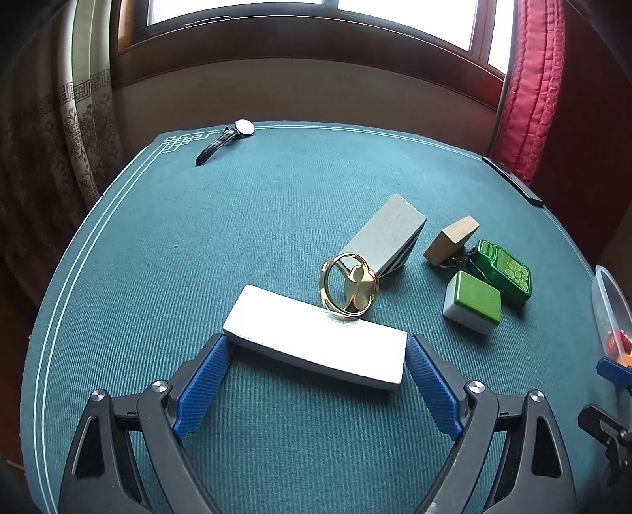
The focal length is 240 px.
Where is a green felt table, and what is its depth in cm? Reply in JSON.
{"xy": [198, 245], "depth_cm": 16.3}
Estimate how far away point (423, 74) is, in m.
0.417
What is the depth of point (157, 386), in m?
0.067
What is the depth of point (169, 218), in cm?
18.1
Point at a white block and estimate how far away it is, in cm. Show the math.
Position in the image: (316, 340)
Edge pixels: (307, 370), (325, 308)
Size in the image = √((325 − 307)² + (370 − 308)²) = 65 px
Real size ≈ 3.2 cm
Distance = focal length × real size ÷ size in the image = 240 × 3.2 ÷ 65 = 11.8 cm
